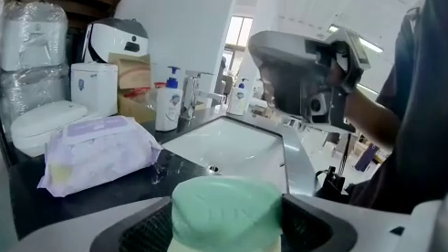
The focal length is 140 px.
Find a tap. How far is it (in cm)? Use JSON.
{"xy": [192, 93], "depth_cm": 45.6}
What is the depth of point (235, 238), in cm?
7.0
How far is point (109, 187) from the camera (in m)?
0.150
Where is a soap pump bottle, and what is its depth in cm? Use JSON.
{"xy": [170, 95], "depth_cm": 32.7}
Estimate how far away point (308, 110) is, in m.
0.184
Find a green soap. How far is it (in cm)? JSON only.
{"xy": [218, 215], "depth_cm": 7.5}
